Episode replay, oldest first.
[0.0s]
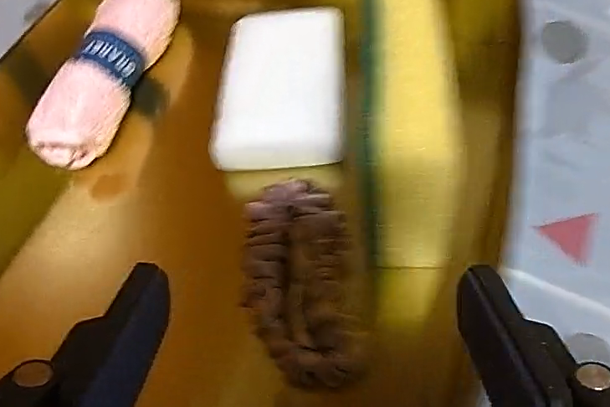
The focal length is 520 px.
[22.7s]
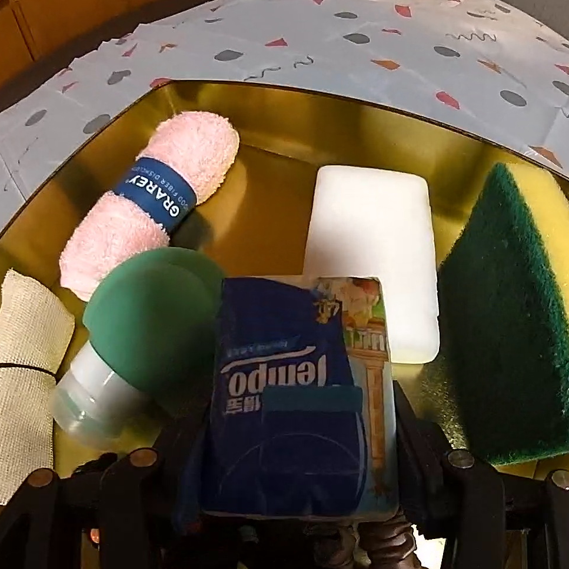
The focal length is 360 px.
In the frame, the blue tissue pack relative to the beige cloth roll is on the right.
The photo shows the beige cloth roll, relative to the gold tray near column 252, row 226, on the left.
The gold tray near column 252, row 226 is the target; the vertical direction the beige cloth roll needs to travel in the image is up.
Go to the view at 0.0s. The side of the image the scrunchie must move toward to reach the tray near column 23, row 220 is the left.
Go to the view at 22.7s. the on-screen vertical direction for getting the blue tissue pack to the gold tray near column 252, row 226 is up
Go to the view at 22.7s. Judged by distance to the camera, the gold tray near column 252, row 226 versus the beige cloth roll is farther.
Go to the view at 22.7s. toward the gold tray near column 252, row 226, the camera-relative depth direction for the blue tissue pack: farther
